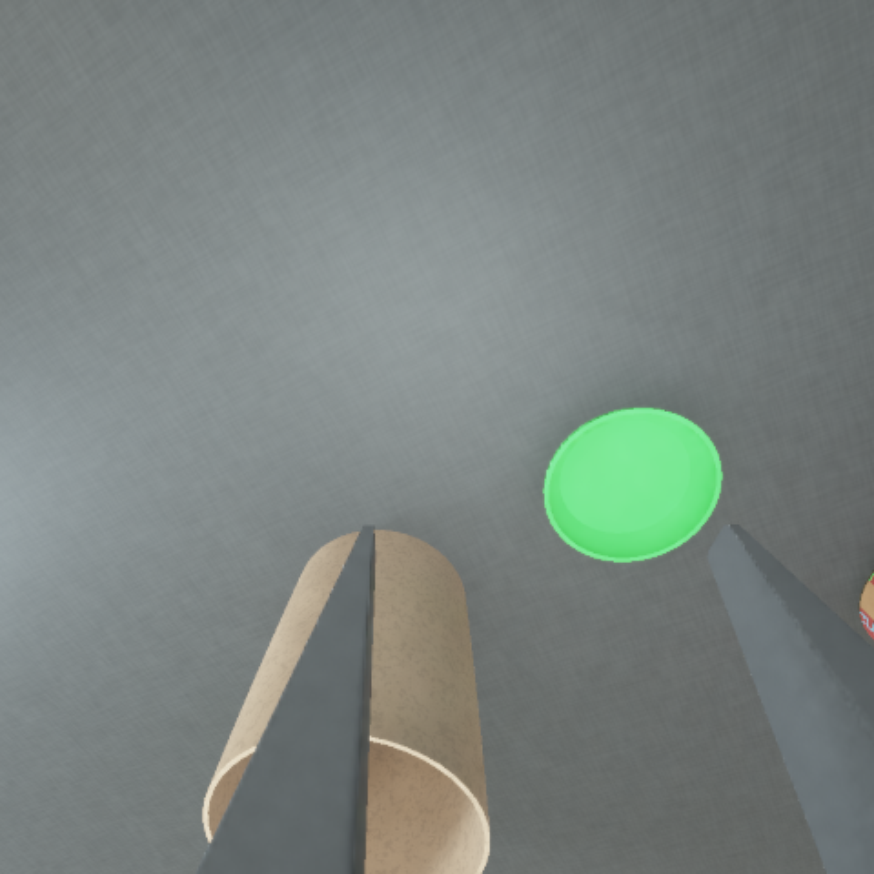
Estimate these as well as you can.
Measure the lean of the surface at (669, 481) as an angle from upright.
about 90°
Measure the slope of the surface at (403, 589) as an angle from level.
about 88°
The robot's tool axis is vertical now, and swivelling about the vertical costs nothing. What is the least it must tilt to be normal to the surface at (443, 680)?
about 89°
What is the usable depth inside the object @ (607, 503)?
about 0.9 centimeters
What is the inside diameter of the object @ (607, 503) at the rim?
about 6.5 centimeters
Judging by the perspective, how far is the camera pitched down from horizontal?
about 68°
